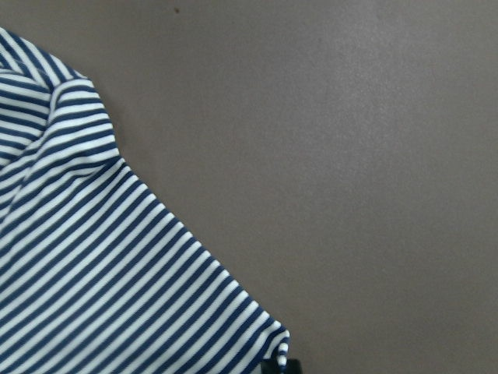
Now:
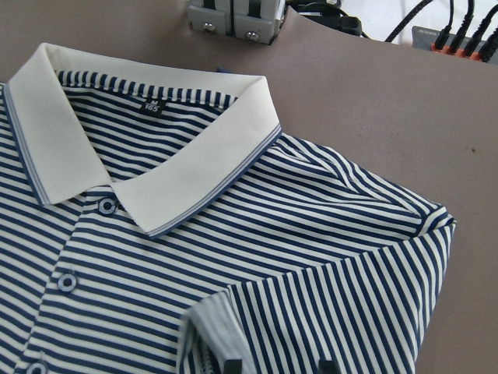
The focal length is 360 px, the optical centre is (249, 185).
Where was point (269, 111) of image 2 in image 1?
out of view
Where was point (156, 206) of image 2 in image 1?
out of view
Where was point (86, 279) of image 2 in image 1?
out of view
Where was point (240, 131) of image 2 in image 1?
out of view
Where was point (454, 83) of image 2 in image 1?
out of view
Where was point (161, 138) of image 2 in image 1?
out of view
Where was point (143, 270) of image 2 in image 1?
out of view
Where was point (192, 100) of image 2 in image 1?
out of view
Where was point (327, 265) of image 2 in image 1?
out of view
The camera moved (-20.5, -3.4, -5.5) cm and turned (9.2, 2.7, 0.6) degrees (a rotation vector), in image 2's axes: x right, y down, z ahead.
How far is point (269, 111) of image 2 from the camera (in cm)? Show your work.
Same point in image 1: out of view, so can't triangulate
Estimated depth ≈ 24.2 cm
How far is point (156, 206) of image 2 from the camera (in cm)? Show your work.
Same point in image 1: out of view, so can't triangulate
Estimated depth ≈ 22.6 cm
